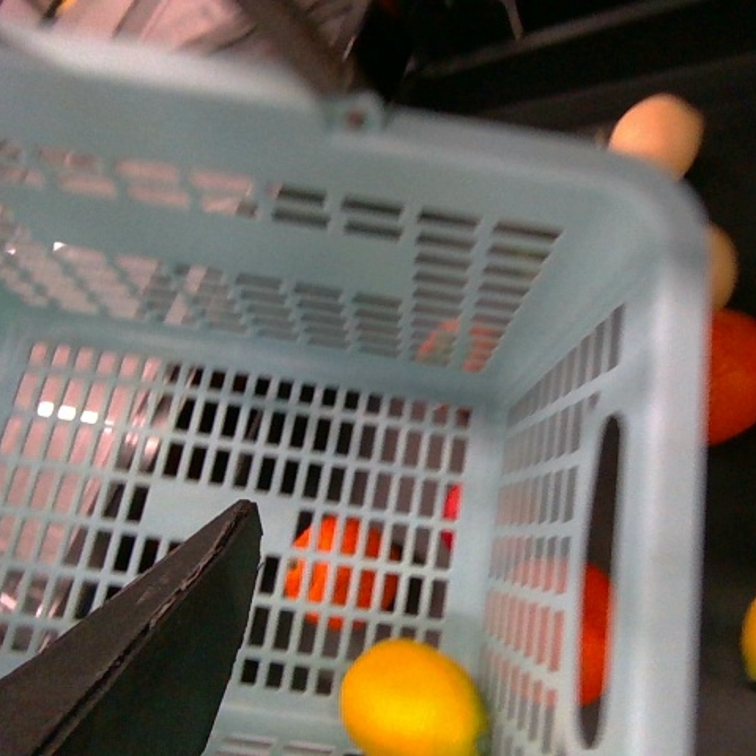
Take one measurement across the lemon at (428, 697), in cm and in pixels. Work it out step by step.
Real size ≈ 6.8 cm
Edge pixels: (340, 697), (479, 697)
Apparent size = 479 - 340 = 139 px
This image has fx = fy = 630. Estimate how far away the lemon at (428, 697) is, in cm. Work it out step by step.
Depth = focal length * real size / apparent size = 630 * 6.8 / 139 = 30.8 cm
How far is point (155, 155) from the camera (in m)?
0.218
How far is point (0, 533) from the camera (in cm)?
34.7
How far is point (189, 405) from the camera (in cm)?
38.9
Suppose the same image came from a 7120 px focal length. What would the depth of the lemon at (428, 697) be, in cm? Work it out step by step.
Depth = focal length * real size / apparent size = 7120 * 6.8 / 139 = 348.3 cm
